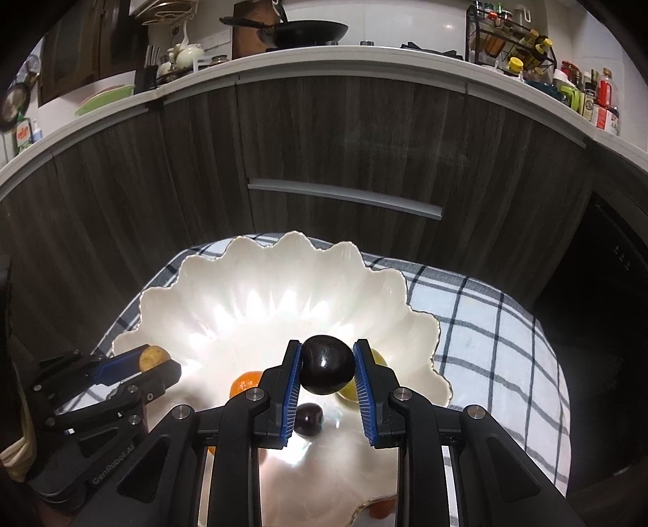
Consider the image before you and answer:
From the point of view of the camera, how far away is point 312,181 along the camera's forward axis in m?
0.660

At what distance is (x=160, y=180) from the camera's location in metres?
0.740

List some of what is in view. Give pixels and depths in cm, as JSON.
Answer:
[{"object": "glossy dark plum", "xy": [326, 369], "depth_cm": 10.6}]

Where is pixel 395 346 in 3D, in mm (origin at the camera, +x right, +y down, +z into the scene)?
(61, 59, 214)

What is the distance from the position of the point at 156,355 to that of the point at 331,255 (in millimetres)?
194

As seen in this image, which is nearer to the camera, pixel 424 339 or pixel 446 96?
pixel 424 339

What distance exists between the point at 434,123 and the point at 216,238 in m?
0.879

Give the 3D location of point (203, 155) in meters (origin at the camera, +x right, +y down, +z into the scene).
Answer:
(-0.415, -0.420, 0.687)

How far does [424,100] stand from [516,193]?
320mm

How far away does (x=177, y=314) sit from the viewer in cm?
22.8

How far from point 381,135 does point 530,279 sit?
2.015ft

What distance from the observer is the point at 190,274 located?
24.1 centimetres

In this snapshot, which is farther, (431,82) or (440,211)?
(440,211)

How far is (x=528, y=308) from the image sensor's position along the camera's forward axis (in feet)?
2.074

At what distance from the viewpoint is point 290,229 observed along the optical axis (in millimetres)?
790

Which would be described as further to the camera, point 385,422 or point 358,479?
point 358,479

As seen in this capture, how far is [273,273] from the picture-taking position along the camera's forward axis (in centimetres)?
27.6

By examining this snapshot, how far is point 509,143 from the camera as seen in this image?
1.300ft
